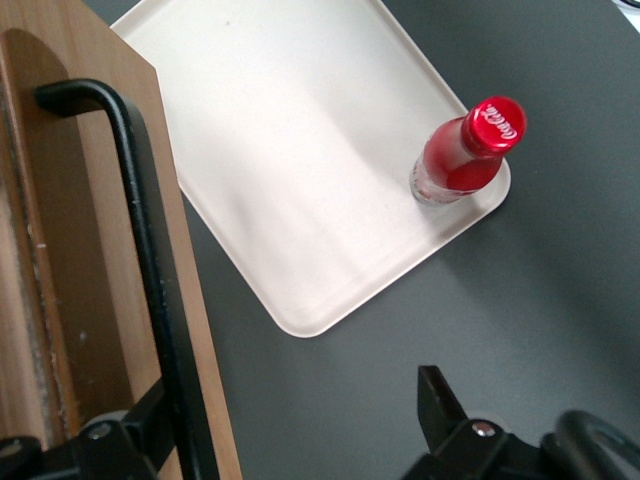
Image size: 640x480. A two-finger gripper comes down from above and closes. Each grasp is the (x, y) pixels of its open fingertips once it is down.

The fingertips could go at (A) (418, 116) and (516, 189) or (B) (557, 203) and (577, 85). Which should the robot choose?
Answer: A

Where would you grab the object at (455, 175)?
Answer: [[441, 116], [496, 178]]

